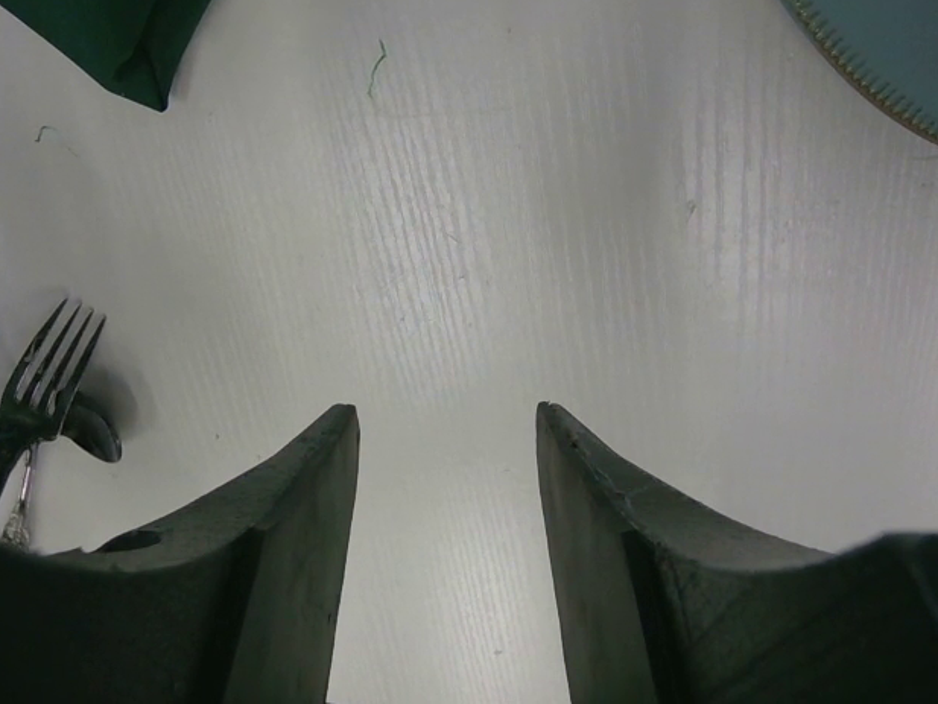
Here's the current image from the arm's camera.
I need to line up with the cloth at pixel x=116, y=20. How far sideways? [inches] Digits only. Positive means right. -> -3.6
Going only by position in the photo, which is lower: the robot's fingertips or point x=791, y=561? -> point x=791, y=561
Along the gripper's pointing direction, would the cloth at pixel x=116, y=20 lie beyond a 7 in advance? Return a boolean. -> false
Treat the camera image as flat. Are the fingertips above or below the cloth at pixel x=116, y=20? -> below
